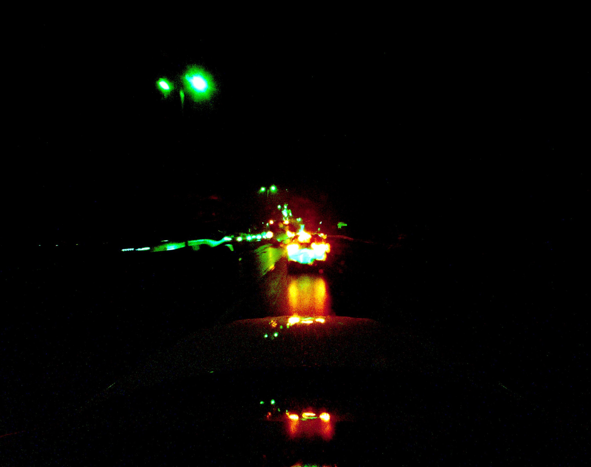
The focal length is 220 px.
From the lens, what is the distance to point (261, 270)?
9022mm

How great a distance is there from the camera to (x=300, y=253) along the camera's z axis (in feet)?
30.0

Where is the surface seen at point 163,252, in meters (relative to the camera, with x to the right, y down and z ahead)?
(-6.23, 0.92, 10.12)

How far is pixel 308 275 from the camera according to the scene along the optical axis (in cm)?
823

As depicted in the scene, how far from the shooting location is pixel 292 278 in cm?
736

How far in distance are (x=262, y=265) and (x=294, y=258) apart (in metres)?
2.29

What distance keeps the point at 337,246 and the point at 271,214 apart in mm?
13846

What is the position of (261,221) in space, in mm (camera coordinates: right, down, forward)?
(-7287, -1935, 42638)

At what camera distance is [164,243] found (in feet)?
67.2

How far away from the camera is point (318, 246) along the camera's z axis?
9208 mm

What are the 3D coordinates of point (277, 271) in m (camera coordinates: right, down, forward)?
(-0.88, 1.55, 8.97)

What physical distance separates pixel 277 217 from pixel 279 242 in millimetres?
16312

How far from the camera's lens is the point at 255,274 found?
8142mm

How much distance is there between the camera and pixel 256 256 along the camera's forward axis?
14.6 m

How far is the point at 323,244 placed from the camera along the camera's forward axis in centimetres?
983
